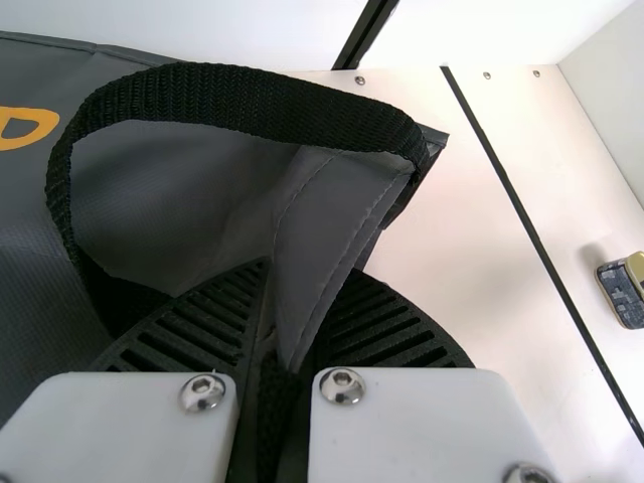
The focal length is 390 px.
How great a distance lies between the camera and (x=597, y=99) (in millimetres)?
711

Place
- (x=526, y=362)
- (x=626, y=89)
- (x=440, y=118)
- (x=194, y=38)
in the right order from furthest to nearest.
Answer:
(x=626, y=89), (x=440, y=118), (x=526, y=362), (x=194, y=38)

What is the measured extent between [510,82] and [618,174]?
0.856 ft

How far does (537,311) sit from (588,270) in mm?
141

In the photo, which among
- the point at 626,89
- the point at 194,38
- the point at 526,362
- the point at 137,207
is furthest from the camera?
the point at 626,89

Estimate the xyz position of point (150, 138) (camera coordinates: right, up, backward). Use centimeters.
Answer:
(-13.8, 7.8, -31.4)

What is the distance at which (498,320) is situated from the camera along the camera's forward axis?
1.525ft

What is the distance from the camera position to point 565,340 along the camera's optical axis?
0.495 metres

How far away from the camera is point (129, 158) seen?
305 millimetres

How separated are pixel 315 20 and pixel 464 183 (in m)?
0.278

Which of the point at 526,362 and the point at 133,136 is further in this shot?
the point at 526,362

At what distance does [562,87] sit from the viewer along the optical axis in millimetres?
728

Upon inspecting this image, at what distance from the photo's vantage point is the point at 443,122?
0.555 meters

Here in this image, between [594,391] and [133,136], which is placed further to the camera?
[594,391]

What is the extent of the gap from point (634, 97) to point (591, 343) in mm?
446

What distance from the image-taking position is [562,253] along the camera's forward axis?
0.557m

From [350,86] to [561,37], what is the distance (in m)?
0.423

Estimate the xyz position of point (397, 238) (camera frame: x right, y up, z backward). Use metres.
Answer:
(0.087, -0.004, -0.451)

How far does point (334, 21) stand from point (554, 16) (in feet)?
1.270

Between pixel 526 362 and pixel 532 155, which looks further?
pixel 532 155

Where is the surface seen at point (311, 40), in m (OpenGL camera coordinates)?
(-0.012, 0.223, -0.447)

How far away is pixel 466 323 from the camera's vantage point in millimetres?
444

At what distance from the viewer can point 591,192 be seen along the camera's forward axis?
642mm
